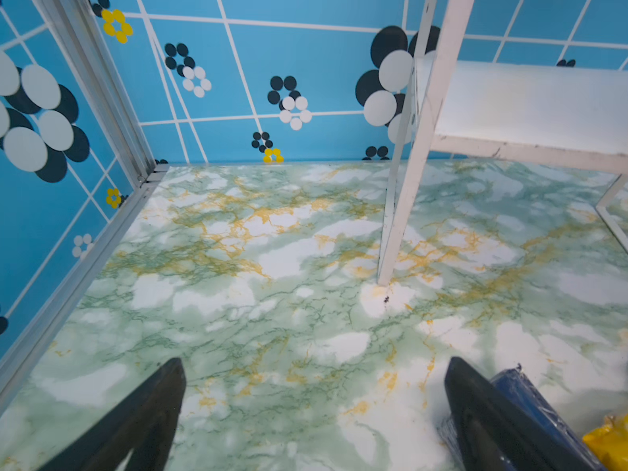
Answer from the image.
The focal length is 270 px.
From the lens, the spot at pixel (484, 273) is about 302mm away.
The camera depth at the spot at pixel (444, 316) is 268mm.
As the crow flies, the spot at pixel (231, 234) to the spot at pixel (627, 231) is 507mm.
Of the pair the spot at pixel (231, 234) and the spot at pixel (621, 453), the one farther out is the spot at pixel (231, 234).
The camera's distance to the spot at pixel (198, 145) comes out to 475mm.
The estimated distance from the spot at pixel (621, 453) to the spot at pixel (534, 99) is 241mm.
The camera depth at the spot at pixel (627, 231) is 341mm.
